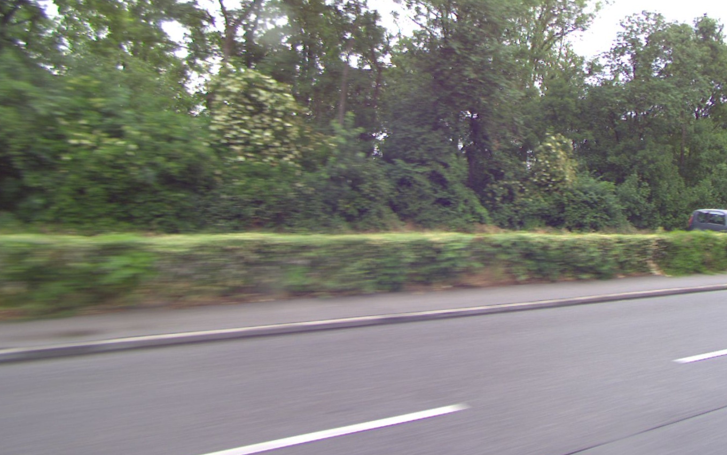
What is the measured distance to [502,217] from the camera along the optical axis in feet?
97.1

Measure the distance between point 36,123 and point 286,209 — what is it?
27.9ft

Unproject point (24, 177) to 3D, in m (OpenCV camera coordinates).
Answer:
(-10.41, -1.50, 17.64)

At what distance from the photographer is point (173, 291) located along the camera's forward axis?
316 inches

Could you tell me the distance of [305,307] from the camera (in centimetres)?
791

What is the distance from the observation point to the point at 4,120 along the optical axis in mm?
17026

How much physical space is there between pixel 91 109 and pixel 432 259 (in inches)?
580

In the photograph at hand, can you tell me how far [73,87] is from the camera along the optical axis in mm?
20334

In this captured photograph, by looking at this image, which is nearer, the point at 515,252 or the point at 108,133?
the point at 515,252

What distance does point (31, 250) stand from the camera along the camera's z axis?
23.2ft

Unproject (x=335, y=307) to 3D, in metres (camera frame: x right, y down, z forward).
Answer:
(-0.42, 1.23, 8.64)

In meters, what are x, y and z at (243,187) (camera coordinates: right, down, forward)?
(-4.41, -1.43, 20.26)

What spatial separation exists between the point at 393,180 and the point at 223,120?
8.40m

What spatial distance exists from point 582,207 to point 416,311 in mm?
24609

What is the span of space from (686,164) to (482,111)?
17.2m

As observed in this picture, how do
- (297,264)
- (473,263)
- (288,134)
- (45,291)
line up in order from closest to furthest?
(45,291) < (297,264) < (473,263) < (288,134)

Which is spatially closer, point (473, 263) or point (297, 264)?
point (297, 264)

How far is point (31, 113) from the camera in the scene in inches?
712

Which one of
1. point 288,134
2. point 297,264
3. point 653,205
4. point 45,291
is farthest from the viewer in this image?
point 653,205

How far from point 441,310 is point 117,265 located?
4510 millimetres

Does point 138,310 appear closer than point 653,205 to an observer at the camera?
Yes

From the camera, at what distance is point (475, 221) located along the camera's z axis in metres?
26.4

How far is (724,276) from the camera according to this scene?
11.8 meters
